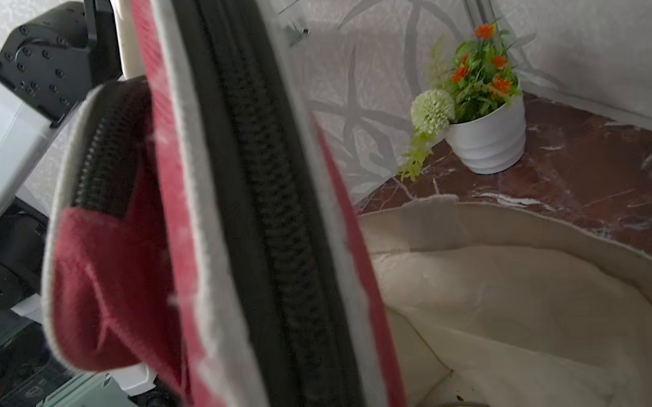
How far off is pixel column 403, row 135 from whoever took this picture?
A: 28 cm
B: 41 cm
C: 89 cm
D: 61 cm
C: 89 cm
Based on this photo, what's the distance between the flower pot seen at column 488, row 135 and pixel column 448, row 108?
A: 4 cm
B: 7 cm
B: 7 cm
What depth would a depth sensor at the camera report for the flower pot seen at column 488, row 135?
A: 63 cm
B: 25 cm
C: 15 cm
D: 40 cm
A: 63 cm
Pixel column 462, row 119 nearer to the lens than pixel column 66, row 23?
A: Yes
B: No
B: No
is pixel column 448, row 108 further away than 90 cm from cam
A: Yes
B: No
B: No
